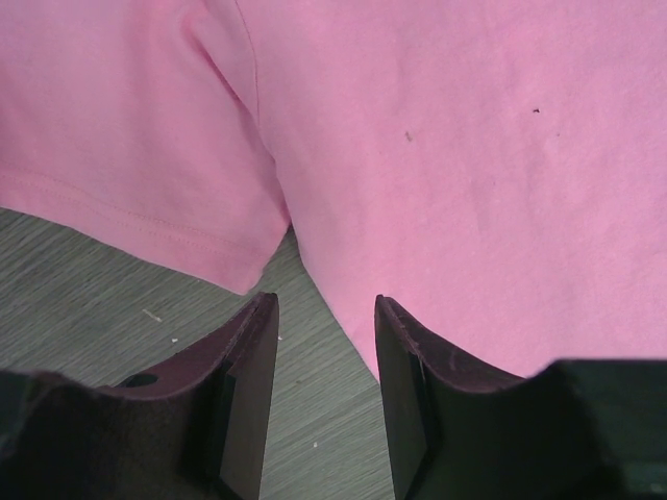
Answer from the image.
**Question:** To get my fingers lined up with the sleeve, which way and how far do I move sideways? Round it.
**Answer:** left by 9 centimetres

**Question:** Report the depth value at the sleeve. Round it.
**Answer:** around 19 centimetres

